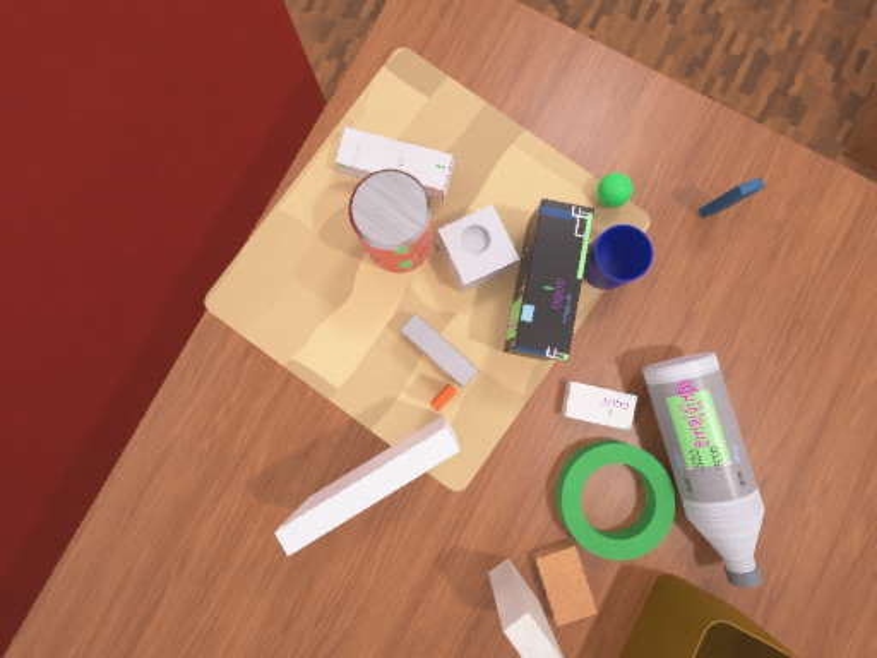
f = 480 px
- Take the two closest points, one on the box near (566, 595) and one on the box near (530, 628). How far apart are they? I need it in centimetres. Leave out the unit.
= 0.9
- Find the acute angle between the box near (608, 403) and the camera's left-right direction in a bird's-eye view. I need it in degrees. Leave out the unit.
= 13
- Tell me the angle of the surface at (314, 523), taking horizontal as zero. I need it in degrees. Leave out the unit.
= 1
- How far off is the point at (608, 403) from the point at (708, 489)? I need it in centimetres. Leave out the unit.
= 11.6
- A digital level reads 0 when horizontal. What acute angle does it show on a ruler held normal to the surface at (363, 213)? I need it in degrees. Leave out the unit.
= 90
